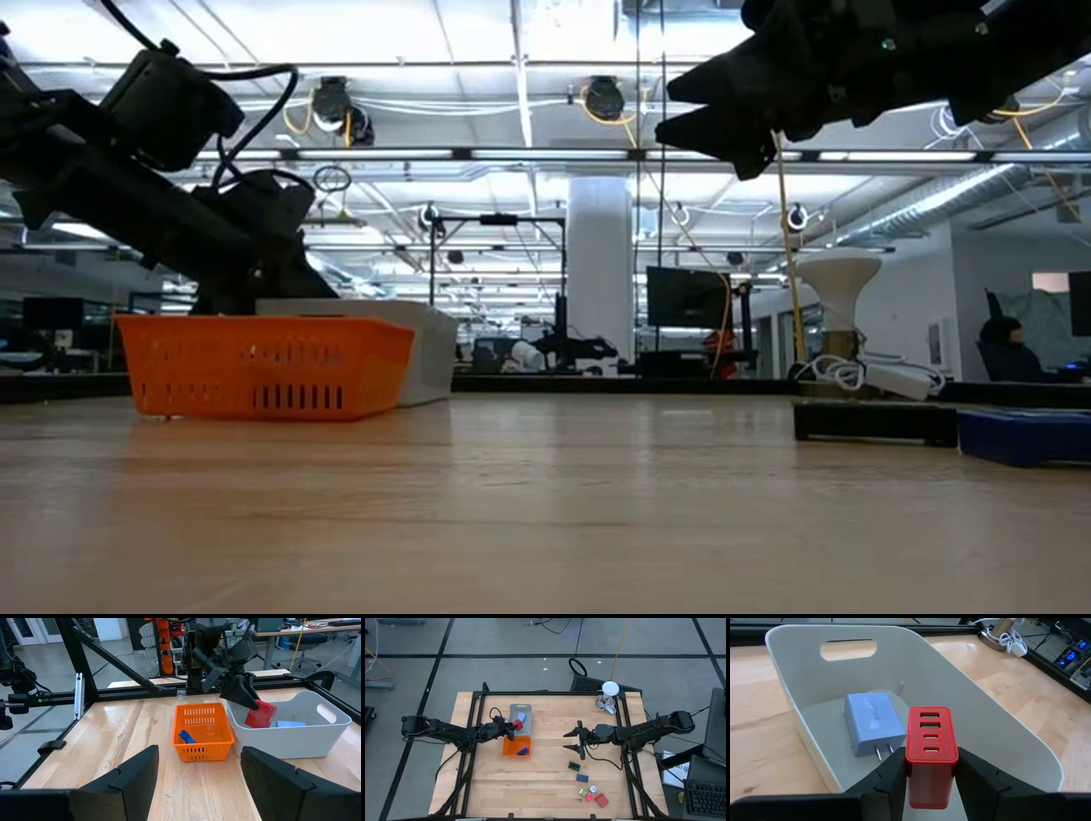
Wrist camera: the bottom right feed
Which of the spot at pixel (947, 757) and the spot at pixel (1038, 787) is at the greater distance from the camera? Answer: The spot at pixel (1038, 787)
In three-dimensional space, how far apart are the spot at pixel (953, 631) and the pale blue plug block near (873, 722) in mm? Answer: Approx. 420 millimeters
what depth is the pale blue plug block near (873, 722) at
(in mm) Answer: Approx. 166 millimeters
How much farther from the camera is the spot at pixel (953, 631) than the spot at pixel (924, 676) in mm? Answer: Approx. 276 millimeters
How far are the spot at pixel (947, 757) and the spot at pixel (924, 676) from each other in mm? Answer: Approx. 134 millimeters
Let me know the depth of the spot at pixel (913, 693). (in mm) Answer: Approx. 226 millimeters
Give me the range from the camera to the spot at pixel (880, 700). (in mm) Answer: Approx. 186 millimeters
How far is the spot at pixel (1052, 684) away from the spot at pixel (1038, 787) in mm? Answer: Approx. 494 millimeters
